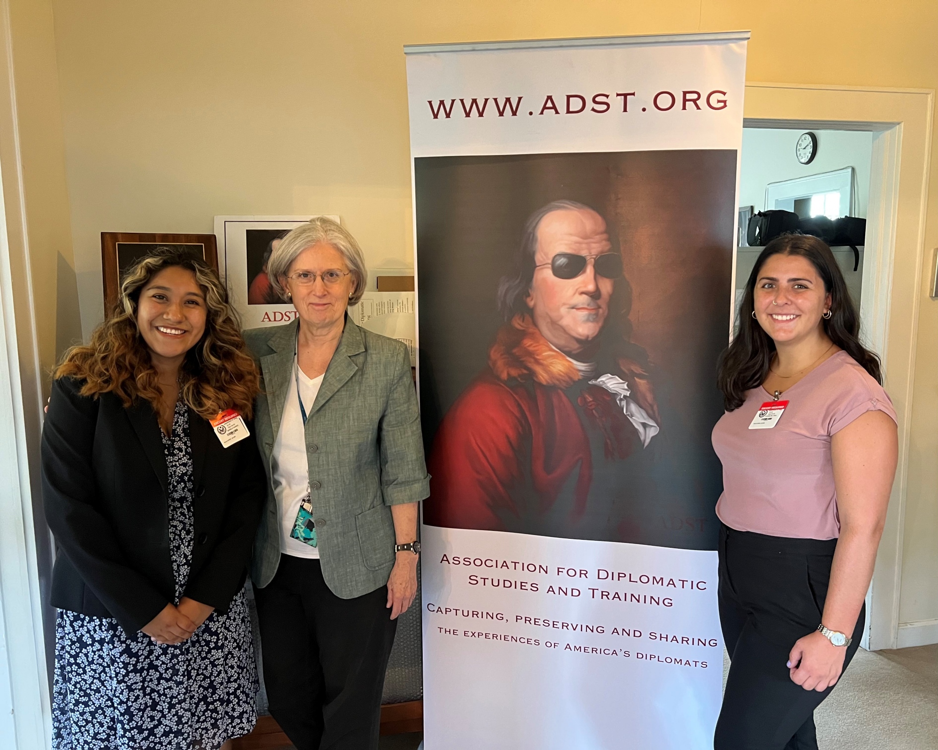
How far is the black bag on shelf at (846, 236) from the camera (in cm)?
309.0
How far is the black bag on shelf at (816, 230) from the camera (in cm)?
312.7
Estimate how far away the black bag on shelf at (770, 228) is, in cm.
330.1
